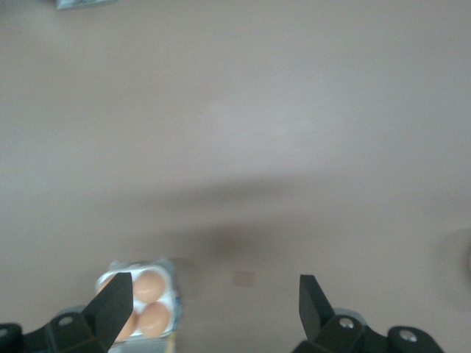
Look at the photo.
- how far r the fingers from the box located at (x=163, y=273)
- Something like 26.4 centimetres.
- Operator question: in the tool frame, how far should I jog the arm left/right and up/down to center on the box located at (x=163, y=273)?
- Move the gripper 9.2 centimetres left and 10.2 centimetres down.
